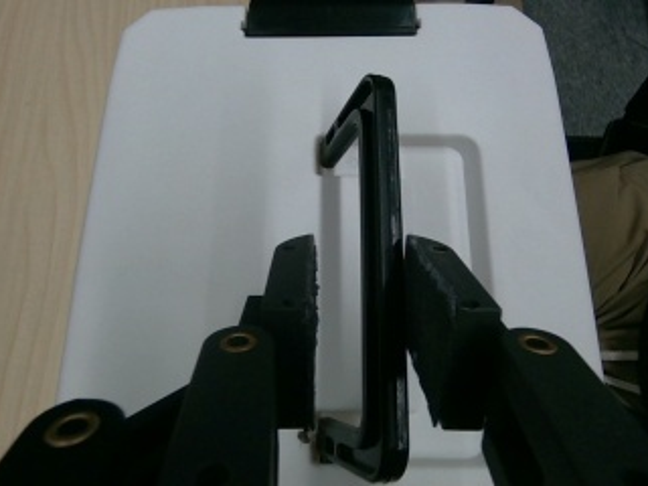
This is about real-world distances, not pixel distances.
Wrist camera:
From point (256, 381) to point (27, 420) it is 11.5 inches.
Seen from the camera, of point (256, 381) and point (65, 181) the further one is point (65, 181).
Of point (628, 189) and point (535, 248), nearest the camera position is point (535, 248).
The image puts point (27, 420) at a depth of 10.8 inches.
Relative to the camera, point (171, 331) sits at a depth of 5.7 inches.
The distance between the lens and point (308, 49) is 7.2 inches.
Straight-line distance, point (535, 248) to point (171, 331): 5.1 inches.
